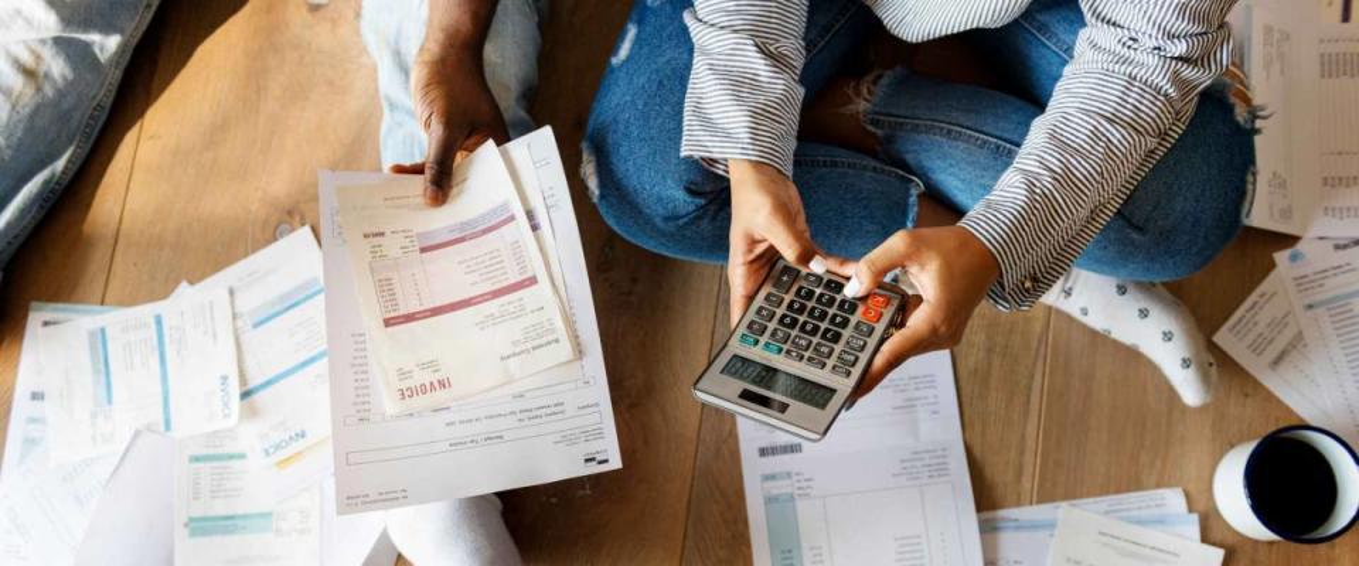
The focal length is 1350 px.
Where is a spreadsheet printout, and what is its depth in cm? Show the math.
Pixel: (482, 423)
Opposite edges: (397, 505), (564, 171)
Apparent size = sqrt((564 - 397)^2 + (505 - 171)^2) = 373 px
Physical size: about 28.2 cm
Distance from the camera = focal length * physical size / apparent size = 1350 * 28.2 / 373 = 102.1 cm
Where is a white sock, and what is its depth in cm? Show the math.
Pixel: (1143, 327)
Opposite edges: (1066, 275), (1216, 377)
Apparent size = sqrt((1216 - 1066)^2 + (377 - 275)^2) = 181 px
Physical size: about 14.9 cm
Distance from the camera = focal length * physical size / apparent size = 1350 * 14.9 / 181 = 111.1 cm
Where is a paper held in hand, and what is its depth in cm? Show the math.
Pixel: (452, 286)
Opposite edges: (412, 178), (489, 388)
Apparent size = sqrt((489 - 412)^2 + (388 - 178)^2) = 224 px
Physical size: about 17.0 cm
Distance from the camera = focal length * physical size / apparent size = 1350 * 17.0 / 224 = 102.5 cm
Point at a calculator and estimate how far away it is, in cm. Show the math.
Pixel: (799, 350)
Opposite edges: (717, 406), (889, 285)
Apparent size = sqrt((889 - 717)^2 + (406 - 285)^2) = 210 px
Physical size: about 14.1 cm
Distance from the camera = focal length * physical size / apparent size = 1350 * 14.1 / 210 = 90.6 cm
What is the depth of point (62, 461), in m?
1.161
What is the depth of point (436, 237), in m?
1.033
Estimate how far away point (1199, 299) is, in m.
1.162
